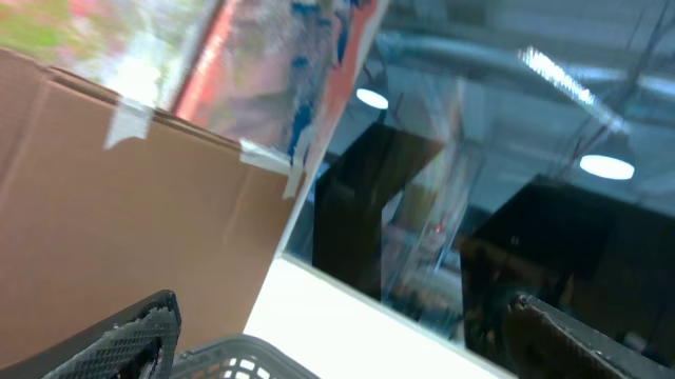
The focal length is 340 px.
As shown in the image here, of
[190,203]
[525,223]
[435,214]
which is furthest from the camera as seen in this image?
[435,214]

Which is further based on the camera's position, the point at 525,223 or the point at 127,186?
the point at 525,223

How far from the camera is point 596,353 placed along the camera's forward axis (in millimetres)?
63

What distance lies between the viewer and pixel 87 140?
0.43 m

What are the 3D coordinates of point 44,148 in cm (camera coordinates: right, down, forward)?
(-34.3, -4.8, 39.4)

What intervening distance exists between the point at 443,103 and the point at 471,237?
34.0 centimetres

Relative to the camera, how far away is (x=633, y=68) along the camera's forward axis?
737mm

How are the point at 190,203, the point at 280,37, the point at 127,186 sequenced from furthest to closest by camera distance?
1. the point at 280,37
2. the point at 190,203
3. the point at 127,186

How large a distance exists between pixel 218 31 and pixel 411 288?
26.43 inches

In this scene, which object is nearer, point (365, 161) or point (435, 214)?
point (435, 214)

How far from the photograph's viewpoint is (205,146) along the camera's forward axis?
0.59 meters

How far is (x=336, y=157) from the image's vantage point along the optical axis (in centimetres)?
95.5

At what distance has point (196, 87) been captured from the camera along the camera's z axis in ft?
1.78

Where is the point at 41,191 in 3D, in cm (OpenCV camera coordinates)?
(-35.7, 0.1, 40.6)

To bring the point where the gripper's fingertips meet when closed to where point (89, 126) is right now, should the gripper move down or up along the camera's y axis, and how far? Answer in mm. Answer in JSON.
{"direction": "up", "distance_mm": 113}

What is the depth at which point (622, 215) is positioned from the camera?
688 mm

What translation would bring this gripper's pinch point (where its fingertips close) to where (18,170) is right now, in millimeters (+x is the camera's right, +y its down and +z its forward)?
(-359, -56, 285)

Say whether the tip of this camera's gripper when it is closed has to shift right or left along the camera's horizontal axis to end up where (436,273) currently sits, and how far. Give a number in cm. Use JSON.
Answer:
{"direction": "right", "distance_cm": 22.7}

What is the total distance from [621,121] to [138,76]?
913 millimetres

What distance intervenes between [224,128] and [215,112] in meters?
0.04

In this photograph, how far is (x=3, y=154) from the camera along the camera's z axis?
1.197 feet

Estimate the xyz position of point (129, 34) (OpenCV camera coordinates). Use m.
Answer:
(-0.269, -0.199, 0.433)

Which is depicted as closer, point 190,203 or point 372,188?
point 190,203

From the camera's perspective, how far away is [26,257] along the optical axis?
41.8cm

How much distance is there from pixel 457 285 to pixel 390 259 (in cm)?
16.5

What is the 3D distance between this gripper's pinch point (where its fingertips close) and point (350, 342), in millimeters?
797

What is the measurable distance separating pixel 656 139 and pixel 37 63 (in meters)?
1.03
